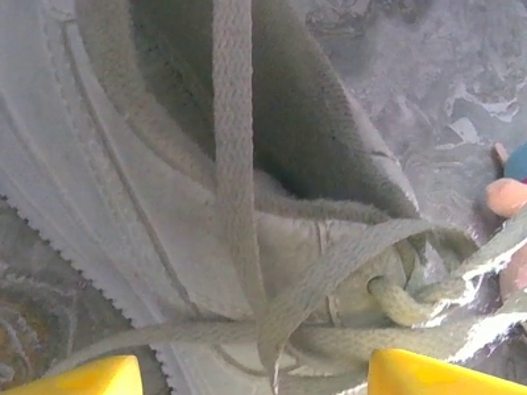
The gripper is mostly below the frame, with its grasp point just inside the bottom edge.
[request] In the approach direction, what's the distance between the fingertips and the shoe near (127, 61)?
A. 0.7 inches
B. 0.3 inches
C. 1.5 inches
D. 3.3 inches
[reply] C.
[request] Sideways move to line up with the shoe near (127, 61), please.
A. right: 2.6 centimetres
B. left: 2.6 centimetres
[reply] B.
